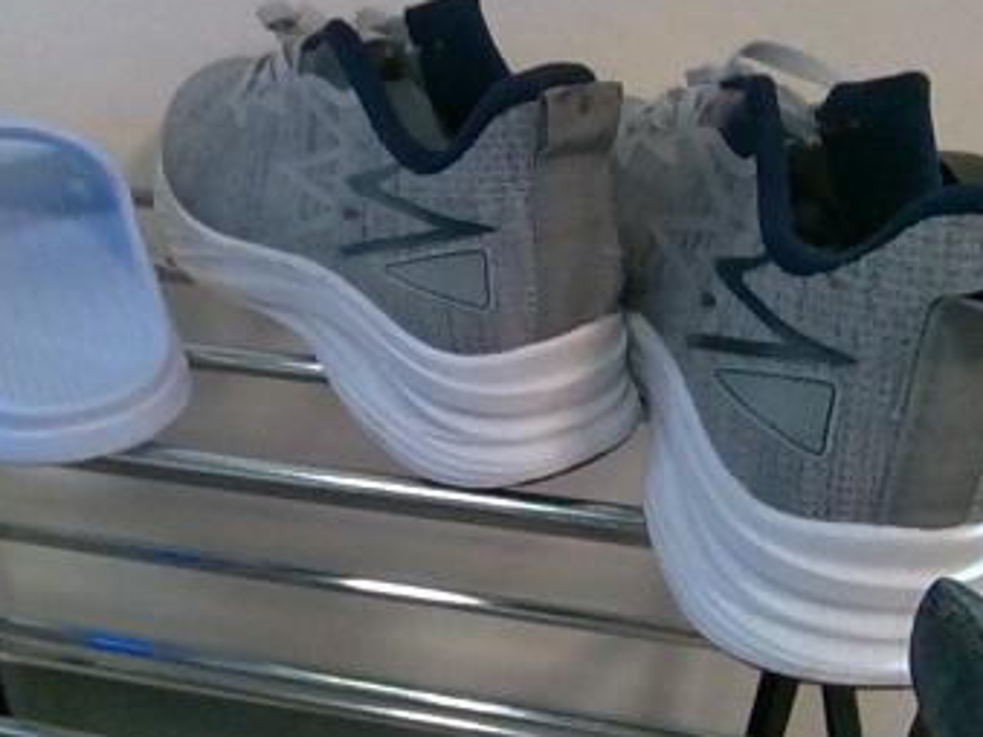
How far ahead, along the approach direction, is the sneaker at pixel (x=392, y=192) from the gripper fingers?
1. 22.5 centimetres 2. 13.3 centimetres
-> 1. 22.5 centimetres
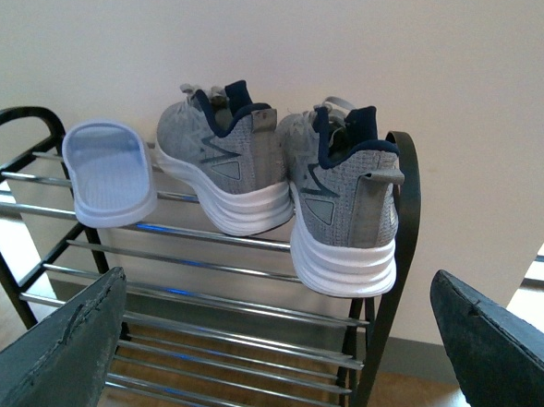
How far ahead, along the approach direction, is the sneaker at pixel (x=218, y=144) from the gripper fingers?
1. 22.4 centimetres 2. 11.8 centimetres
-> 1. 22.4 centimetres
